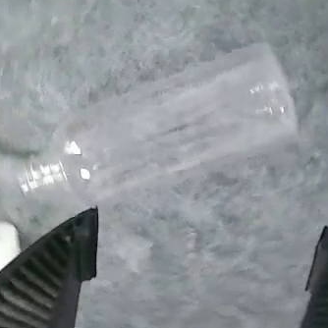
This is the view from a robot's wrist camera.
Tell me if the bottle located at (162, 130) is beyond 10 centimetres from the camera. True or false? true
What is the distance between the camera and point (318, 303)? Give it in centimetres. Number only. 9.7
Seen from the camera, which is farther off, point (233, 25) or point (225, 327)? point (225, 327)
